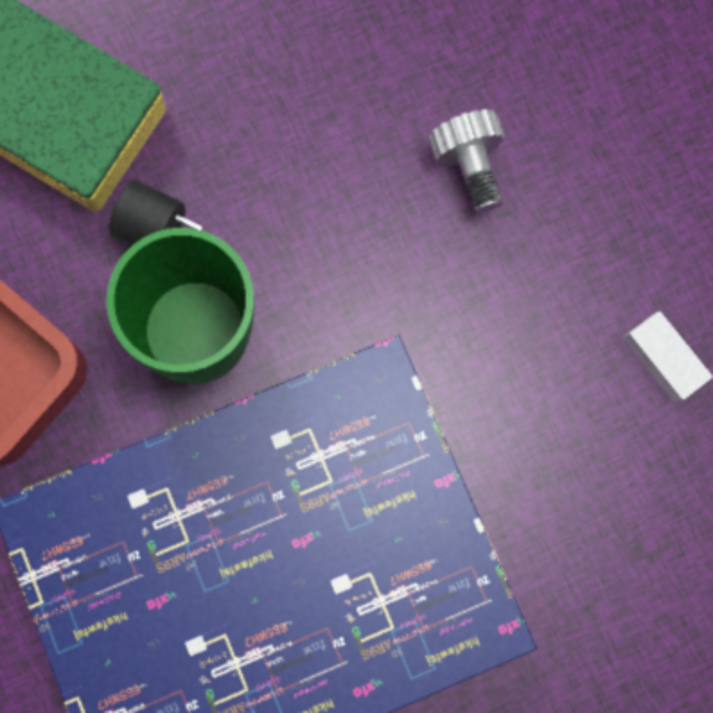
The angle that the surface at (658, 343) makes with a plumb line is 90 deg.
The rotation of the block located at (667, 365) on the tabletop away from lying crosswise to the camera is 53 deg.
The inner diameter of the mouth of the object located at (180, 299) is 61 millimeters.
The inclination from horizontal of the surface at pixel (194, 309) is 0 deg.
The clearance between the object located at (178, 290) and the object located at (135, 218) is 7 millimeters.
